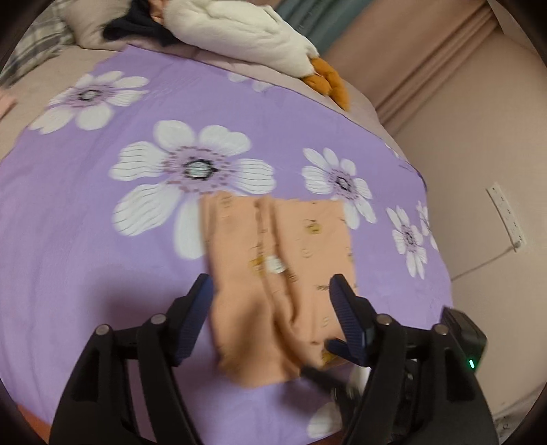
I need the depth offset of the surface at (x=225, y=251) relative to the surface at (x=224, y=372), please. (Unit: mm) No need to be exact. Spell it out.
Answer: fifty millimetres
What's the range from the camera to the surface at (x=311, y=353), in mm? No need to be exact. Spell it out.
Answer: one hundred eighty millimetres
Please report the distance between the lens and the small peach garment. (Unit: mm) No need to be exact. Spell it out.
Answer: two hundred twenty-seven millimetres
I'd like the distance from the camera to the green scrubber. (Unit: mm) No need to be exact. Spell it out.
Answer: green scrubber not found
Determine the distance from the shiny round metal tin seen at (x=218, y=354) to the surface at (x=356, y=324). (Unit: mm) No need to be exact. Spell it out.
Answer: shiny round metal tin not visible
